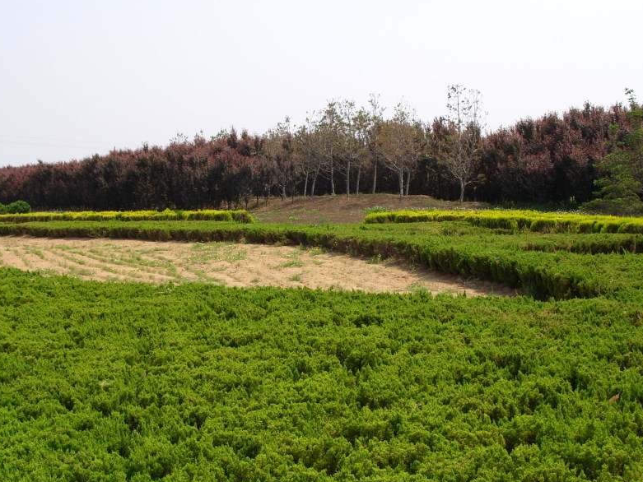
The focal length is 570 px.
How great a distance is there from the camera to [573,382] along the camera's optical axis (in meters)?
3.94

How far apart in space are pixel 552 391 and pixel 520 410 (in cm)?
29

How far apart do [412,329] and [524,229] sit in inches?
346

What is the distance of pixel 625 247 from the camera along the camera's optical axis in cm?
969

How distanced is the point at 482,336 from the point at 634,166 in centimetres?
1488

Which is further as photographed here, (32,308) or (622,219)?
(622,219)

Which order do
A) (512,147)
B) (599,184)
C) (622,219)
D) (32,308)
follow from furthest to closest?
(512,147)
(599,184)
(622,219)
(32,308)

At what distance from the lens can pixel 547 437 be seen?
3154mm

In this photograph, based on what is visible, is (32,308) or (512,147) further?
(512,147)

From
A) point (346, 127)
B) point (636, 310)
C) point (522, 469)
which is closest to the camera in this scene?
point (522, 469)

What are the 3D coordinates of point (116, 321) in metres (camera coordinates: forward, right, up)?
(5.92, -2.13, -0.84)

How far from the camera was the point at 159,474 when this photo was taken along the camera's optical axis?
124 inches

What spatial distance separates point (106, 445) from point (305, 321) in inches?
96.2

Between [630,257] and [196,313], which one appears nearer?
[196,313]

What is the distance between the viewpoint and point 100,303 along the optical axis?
6.74 m

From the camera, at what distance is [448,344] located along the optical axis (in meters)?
4.64

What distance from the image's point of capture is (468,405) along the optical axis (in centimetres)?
359

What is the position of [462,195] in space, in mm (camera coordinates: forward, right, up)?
(23917, 5894, 1912)

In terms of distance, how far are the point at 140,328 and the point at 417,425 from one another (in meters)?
3.33

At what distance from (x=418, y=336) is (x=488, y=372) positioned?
3.12 ft

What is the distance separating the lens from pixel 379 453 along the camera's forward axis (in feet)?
10.2

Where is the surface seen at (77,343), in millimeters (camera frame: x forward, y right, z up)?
(5373, -2304, -969)

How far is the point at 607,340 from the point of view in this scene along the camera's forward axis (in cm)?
451
